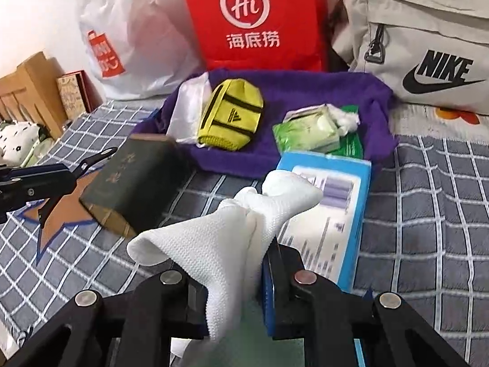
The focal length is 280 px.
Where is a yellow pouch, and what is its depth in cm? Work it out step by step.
Location: (231, 116)
Opposite edges: (206, 107), (259, 121)
Span in pixels = sqrt((259 - 206)^2 + (121 - 107)^2) = 55 px
Actual span ≈ 7.7 cm
Depth = focal length * actual span / span in pixels = 280 * 7.7 / 55 = 39.2 cm
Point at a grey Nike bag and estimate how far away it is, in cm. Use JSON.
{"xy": [443, 49], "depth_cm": 30.0}
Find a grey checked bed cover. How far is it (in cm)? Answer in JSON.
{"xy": [443, 240], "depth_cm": 19.9}
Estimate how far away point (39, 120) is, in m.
1.012
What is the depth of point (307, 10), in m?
0.375
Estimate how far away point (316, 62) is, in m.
0.431
